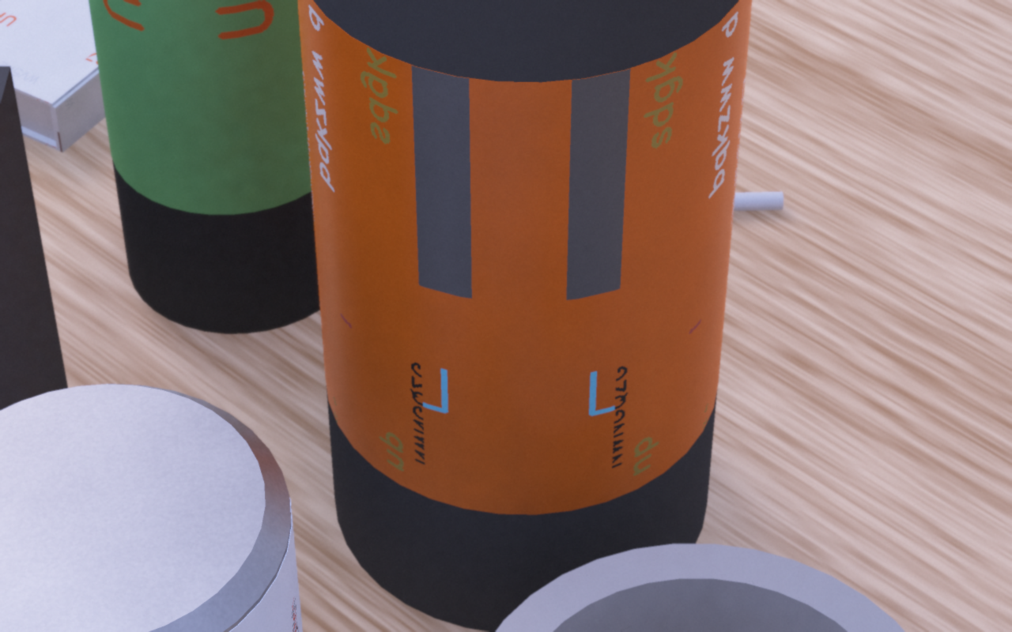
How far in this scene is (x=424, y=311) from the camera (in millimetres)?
466

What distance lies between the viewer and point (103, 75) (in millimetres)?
562

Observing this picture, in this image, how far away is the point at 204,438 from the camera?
40.3 cm

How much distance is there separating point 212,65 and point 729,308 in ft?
0.494

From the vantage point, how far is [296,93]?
55.4 cm

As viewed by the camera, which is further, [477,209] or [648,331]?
[648,331]

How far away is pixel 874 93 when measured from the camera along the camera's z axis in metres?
0.669

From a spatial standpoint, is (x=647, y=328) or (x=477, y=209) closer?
(x=477, y=209)

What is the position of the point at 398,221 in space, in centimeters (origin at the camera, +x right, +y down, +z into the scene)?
(-2.1, -1.8, 45.4)

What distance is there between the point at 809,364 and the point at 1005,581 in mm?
80

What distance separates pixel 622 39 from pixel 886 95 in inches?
10.41

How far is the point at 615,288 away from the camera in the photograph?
460 millimetres

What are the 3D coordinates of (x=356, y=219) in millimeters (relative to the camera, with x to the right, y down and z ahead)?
(-29, -19, 463)

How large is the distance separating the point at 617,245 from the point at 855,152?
213mm

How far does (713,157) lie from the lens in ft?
1.504

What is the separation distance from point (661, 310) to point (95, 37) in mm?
167

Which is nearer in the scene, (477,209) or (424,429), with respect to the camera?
(477,209)

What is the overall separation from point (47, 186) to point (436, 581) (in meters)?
0.185

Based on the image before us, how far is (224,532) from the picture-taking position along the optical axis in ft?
1.273

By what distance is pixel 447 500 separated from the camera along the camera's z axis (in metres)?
0.502

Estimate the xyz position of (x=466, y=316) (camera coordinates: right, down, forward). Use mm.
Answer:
(-8, 0, 463)
